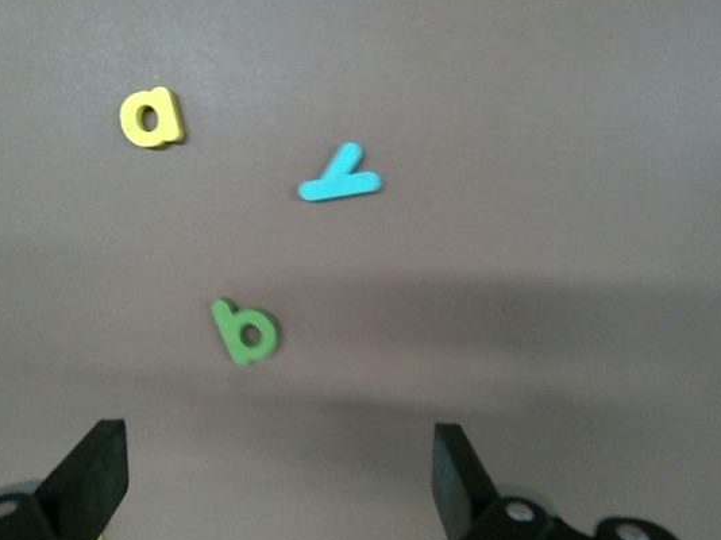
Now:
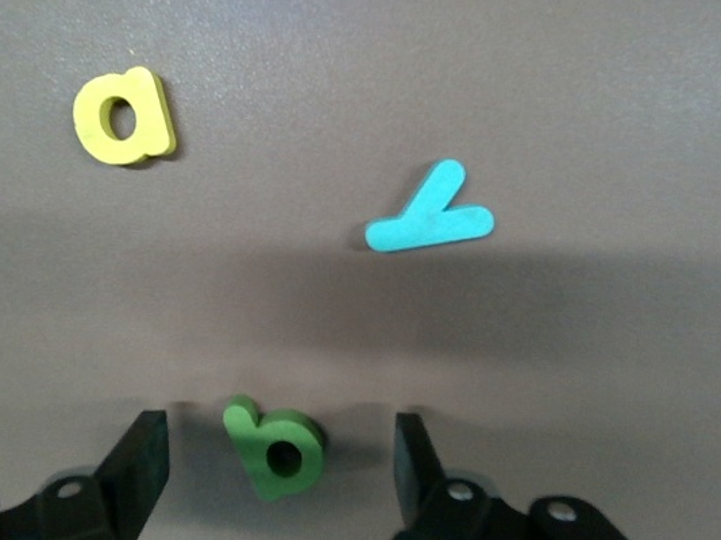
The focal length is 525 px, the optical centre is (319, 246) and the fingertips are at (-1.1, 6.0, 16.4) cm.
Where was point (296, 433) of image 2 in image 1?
[259, 319]
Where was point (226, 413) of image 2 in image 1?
[213, 305]
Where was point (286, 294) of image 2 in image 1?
[250, 229]
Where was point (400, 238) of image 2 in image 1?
[320, 192]
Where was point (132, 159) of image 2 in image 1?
[156, 144]
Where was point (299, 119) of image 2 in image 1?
[260, 117]
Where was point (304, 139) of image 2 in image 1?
[263, 130]
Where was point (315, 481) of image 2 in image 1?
[270, 349]
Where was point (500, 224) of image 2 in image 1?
[385, 183]
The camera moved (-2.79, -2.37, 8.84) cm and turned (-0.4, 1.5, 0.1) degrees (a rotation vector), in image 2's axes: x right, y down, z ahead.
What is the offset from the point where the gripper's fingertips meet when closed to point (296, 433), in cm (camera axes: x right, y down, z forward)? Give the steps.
In image 1: (259, 319)
Lens distortion: small
Corrected for the turn = (259, 319) rotated by (0.4, -1.5, -0.1) degrees = (245, 316)
Disparity in y = 316 − 433 = -117 px
Pixels from centre = 316 − 246 = 70 px
Depth = (focal length × move down − pixels from centre × move ahead) / disparity = (525 × (-2.37) − 70 × 8.84) / (-117) = (-1244.25 − 618.8) / (-117) = -1863.05 / (-117) = 15.9 cm
Right of the camera = (x − centre x) × depth / focal length = (296 − 319) × 15.9 / 525 = -0.7 cm
Down from the camera = (y − centre y) × depth / focal length = (433 − 246) × 15.9 / 525 = 5.7 cm
From the fingertips = (right, down, depth) − fingertips = (-0.7, 5.7, 15.9) − (-1.1, 6.0, 16.4) = (0.4, -0.3, -0.5) cm
Is that point where the fingertips would close? yes
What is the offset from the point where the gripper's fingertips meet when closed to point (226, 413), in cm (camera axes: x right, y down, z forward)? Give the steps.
In image 1: (213, 305)
Lens distortion: small
Corrected for the turn = (213, 305) rotated by (0.4, -1.5, -0.1) degrees = (199, 302)
Disparity in y = 302 − 413 = -111 px
Pixels from centre = 302 − 246 = 56 px
Depth = (focal length × move down − pixels from centre × move ahead) / disparity = (525 × (-2.37) − 56 × 8.84) / (-111) = (-1244.25 − 495.04) / (-111) = -1739.29 / (-111) = 15.7 cm
Right of the camera = (x − centre x) × depth / focal length = (226 − 319) × 15.7 / 525 = -2.8 cm
Down from the camera = (y − centre y) × depth / focal length = (413 − 246) × 15.7 / 525 = 5.0 cm
From the fingertips = (right, down, depth) − fingertips = (-2.8, 5.0, 15.7) − (-1.1, 6.0, 16.4) = (-1.7, -1.0, -0.7) cm
Is that point where the fingertips would close? maybe
